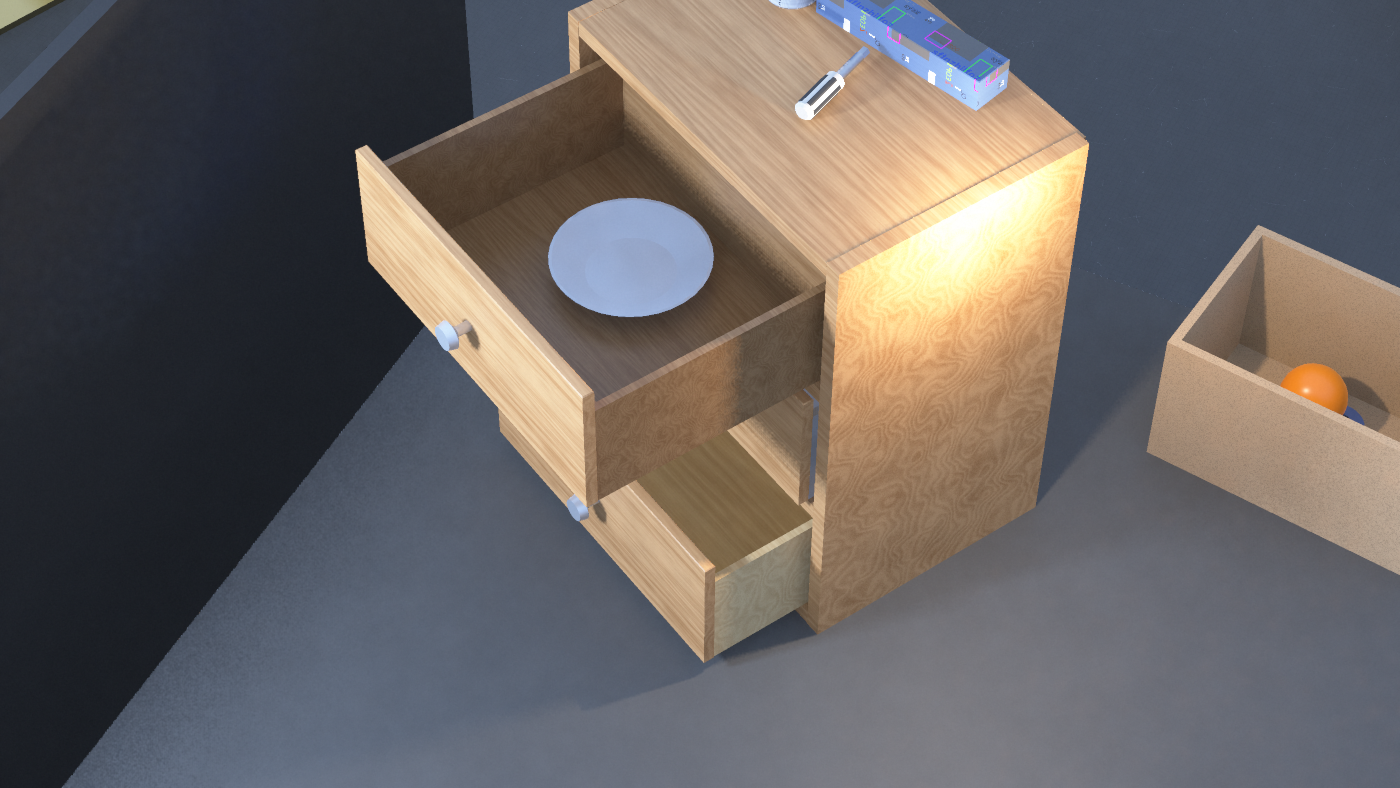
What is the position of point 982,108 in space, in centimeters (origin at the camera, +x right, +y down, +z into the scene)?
(25.5, -25.8, 257.9)

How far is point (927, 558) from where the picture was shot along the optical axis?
286.4cm

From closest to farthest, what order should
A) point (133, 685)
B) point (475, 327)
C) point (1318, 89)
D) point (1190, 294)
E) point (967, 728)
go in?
1. point (475, 327)
2. point (967, 728)
3. point (133, 685)
4. point (1190, 294)
5. point (1318, 89)

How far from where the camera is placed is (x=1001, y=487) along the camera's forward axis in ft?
9.393

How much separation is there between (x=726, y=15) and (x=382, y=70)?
2.224ft

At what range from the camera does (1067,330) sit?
309.8 cm

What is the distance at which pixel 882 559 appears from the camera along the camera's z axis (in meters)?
2.808

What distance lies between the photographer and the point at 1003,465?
283.6 centimetres

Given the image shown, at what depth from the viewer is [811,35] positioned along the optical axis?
2643 mm

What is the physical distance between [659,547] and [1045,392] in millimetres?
409

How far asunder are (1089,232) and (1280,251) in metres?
1.144

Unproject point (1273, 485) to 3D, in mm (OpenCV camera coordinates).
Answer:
(583, 93, 2903)

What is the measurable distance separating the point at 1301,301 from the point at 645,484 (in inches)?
28.09

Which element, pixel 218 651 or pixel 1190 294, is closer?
pixel 218 651

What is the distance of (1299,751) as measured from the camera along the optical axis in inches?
107.76

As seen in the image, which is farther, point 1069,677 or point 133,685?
point 133,685

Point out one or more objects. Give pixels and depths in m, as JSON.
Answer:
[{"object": "screwdriver", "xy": [827, 87], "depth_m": 2.568}]

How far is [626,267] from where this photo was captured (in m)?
2.665
